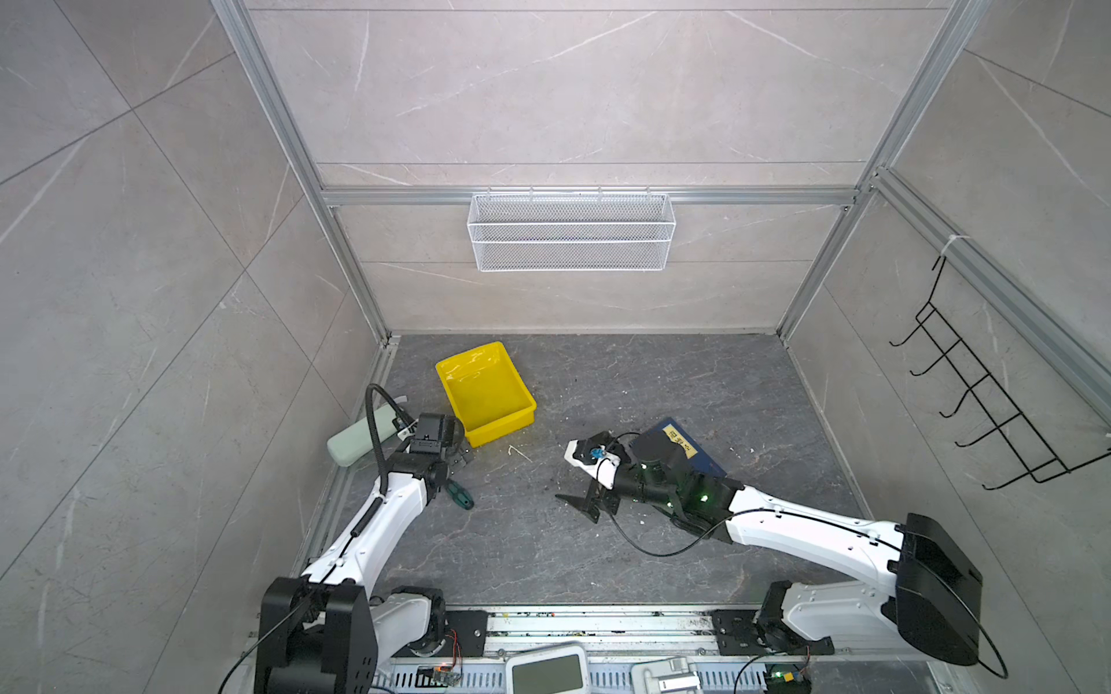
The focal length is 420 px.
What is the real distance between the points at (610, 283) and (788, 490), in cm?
65.6
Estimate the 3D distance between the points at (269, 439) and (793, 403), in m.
1.19
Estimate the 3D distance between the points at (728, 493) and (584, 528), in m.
0.39
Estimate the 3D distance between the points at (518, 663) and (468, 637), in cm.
11.2
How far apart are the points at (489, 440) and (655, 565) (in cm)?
44.9
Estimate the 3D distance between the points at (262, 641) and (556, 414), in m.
0.72
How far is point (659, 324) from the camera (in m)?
1.26
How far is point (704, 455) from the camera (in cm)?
97.1
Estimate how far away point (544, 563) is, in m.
0.83
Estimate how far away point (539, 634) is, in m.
0.76
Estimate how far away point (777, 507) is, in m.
0.53
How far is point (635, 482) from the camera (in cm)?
64.5
